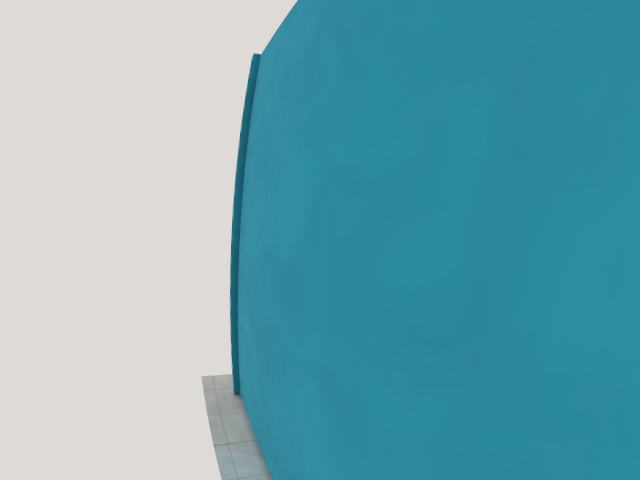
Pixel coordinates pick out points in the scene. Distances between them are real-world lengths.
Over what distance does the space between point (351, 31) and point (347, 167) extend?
1.181 feet

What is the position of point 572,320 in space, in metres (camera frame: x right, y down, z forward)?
(0.244, 0.078, 0.182)

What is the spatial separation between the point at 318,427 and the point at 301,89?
1.051 m

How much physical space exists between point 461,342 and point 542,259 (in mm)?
149

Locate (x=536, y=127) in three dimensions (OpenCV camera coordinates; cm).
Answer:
(23.1, -12.0, 21.6)

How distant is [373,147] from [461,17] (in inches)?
11.15

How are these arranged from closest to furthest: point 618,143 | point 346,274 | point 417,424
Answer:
point 618,143
point 417,424
point 346,274

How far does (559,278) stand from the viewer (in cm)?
20.0

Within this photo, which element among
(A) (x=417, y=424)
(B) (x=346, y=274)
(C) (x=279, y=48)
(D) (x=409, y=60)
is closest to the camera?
(A) (x=417, y=424)

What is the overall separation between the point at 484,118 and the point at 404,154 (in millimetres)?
153

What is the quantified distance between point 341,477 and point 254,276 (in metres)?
0.990

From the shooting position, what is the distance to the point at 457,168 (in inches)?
12.69

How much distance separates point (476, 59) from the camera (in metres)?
0.271

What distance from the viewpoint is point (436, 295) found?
1.160 feet

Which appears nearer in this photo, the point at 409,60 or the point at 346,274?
the point at 409,60

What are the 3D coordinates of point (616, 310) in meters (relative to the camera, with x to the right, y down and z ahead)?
(0.265, 0.063, 0.140)

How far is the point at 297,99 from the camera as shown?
85.9 cm

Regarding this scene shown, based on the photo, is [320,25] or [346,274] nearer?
[346,274]

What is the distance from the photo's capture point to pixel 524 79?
217 millimetres

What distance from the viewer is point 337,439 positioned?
575 mm

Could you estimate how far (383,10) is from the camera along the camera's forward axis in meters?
0.431

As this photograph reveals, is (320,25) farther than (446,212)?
Yes

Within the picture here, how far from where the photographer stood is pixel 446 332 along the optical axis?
1.090 ft
